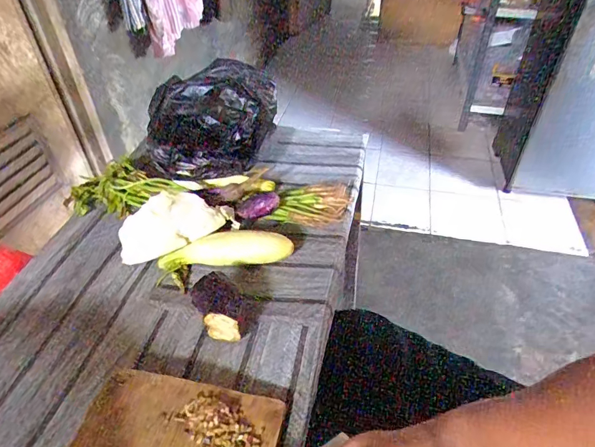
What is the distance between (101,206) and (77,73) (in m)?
0.791

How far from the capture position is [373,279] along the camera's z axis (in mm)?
1425

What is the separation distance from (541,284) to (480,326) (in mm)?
310

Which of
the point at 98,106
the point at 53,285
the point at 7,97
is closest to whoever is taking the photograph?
the point at 53,285

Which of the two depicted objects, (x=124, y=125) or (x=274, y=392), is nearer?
(x=274, y=392)

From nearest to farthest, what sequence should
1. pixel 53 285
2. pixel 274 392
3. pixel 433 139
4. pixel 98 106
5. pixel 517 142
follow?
pixel 274 392 → pixel 53 285 → pixel 98 106 → pixel 517 142 → pixel 433 139

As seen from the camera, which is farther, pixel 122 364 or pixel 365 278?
pixel 365 278

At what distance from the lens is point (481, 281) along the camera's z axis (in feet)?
4.677

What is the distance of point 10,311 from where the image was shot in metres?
0.485

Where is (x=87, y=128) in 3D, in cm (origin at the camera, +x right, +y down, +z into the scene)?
(-65.7, -29.7, 129.6)

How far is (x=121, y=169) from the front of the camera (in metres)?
0.639

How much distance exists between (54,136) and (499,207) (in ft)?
5.385

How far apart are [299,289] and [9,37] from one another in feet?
3.445

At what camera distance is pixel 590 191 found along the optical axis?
1.608 metres

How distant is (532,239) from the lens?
159.9cm

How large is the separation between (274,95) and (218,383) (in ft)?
1.595

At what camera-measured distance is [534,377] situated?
3.873ft

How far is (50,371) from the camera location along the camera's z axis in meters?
0.438

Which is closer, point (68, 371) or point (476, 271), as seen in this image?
point (68, 371)

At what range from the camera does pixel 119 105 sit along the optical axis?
54.63 inches

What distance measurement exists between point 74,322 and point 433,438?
1.310 feet

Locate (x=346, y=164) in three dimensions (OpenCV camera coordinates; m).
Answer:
(0.080, -0.097, 0.682)

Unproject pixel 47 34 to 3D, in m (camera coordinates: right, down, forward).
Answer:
(-0.659, -0.498, 1.093)
